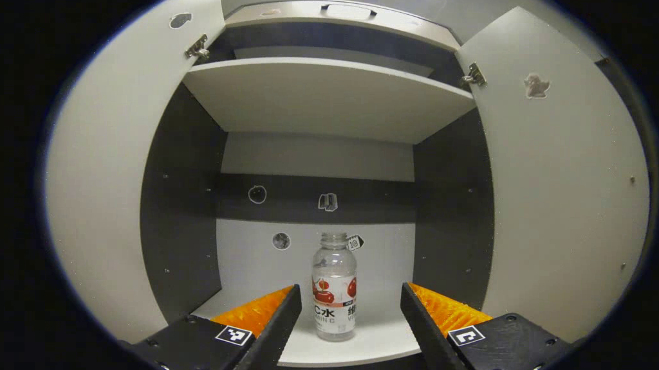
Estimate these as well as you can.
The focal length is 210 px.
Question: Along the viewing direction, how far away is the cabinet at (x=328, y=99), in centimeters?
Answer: The camera sees the cabinet at (x=328, y=99) at a depth of 31.4 cm.

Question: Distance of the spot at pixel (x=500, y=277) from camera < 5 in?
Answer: no

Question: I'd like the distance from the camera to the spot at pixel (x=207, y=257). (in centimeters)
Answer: From the lens, the spot at pixel (x=207, y=257) is about 34.1 cm away.

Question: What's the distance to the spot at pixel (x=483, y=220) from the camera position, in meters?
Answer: The z-distance from the camera to the spot at pixel (x=483, y=220) is 0.239 m.

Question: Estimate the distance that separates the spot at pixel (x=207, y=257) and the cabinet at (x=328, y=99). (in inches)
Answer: The real-world distance between the spot at pixel (x=207, y=257) and the cabinet at (x=328, y=99) is approximately 16.0 in.

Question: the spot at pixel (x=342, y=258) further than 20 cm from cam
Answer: yes

